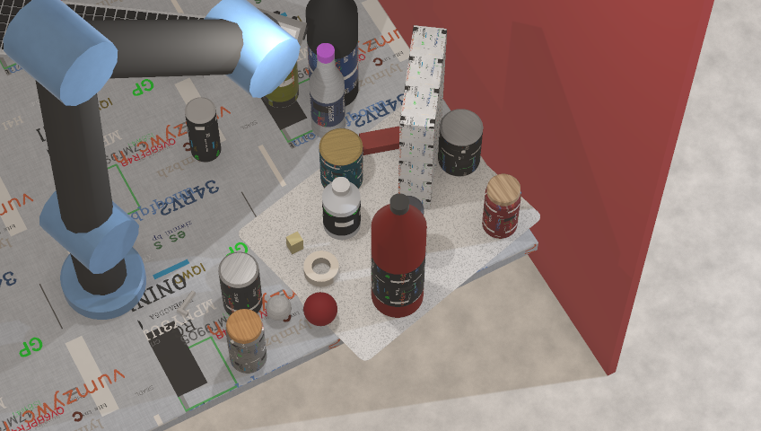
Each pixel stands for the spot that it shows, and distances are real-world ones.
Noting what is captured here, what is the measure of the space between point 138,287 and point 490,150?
3.624 feet

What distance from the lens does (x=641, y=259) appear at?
11.445ft

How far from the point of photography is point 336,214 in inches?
123.60

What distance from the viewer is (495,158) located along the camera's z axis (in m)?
3.99

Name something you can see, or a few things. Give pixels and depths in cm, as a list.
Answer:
- box (422,113): 302.6 cm

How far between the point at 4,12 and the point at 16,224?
1.434ft

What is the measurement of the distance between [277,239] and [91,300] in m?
0.33

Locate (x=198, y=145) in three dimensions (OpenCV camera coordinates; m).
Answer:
(-0.313, -0.120, 3.240)

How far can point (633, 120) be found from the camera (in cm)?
322.0

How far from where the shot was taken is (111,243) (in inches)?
116.75

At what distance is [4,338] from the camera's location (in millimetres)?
3121

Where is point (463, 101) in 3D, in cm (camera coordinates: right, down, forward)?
(17.7, -24.2, 402.3)

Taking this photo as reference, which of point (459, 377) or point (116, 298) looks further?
point (459, 377)

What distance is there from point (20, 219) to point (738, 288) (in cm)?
160.3

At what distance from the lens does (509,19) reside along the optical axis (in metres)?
3.56

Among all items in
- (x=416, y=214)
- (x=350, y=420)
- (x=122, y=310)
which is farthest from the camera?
(x=350, y=420)

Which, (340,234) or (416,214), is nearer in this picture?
(416,214)

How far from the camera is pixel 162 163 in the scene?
3289 mm
